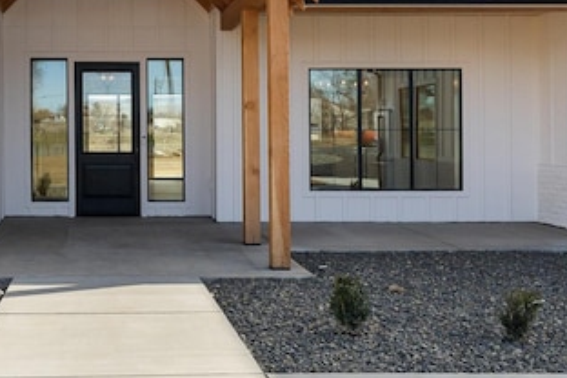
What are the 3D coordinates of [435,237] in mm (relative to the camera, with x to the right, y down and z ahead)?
(2139, 675, 12012)

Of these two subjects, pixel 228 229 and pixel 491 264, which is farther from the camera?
pixel 228 229

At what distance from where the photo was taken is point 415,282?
8.89 meters

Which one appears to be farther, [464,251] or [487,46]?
[487,46]

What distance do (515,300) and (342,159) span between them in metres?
6.89

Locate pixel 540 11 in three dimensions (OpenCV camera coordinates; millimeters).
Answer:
(3817, -2678, 12574)

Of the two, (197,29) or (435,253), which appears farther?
(197,29)

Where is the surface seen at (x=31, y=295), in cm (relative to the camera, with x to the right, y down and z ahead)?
(-244, 104, 760)

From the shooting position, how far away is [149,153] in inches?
534

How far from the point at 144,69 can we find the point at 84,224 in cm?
287

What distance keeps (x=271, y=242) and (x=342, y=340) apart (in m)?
2.86

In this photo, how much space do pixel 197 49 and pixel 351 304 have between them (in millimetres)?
8039

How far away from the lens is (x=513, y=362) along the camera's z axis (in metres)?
6.10

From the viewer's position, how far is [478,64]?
13.5m

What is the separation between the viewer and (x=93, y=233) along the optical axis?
11519mm

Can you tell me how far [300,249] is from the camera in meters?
10.6

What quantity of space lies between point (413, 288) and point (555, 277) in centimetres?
188

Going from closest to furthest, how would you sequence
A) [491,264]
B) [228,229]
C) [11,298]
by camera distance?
[11,298], [491,264], [228,229]

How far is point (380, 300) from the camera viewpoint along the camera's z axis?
794 cm

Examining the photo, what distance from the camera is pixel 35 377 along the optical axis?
208 inches

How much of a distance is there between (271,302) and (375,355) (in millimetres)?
1745

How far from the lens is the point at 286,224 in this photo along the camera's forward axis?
9130 millimetres

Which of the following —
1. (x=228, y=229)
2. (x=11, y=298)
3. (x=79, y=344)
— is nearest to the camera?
(x=79, y=344)
